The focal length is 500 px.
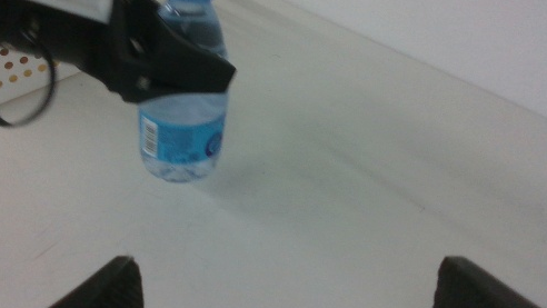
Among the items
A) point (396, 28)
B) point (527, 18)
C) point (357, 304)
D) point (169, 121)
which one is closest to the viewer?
point (169, 121)

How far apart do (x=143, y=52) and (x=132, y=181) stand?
19.2 cm

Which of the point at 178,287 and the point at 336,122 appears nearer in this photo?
the point at 178,287

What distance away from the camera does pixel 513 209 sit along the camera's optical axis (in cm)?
45.4

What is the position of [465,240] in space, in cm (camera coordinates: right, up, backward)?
(16.1, -7.3, -42.7)

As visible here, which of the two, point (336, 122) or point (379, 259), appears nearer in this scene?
point (379, 259)

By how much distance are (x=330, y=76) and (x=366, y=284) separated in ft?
0.939

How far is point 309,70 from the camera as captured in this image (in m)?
0.609

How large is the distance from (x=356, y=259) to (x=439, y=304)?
0.300m

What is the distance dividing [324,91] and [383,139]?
0.098m

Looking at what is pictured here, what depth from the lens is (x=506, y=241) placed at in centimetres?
42.7

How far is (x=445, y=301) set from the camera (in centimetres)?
11.2

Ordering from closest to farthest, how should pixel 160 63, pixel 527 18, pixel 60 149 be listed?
pixel 160 63 < pixel 60 149 < pixel 527 18

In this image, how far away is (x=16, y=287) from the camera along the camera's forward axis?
37.4 centimetres

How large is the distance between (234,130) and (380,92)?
180 mm

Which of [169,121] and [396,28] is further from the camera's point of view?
[396,28]

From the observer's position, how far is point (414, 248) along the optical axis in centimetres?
41.9

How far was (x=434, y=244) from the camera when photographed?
1.387ft

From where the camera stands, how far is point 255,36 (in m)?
0.665

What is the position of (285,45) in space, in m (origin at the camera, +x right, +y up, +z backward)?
(0.015, 0.141, -0.651)

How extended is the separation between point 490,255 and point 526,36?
0.256 meters

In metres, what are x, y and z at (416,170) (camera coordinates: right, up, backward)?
(0.137, -0.016, -0.487)

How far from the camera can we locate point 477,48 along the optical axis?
58.1 cm
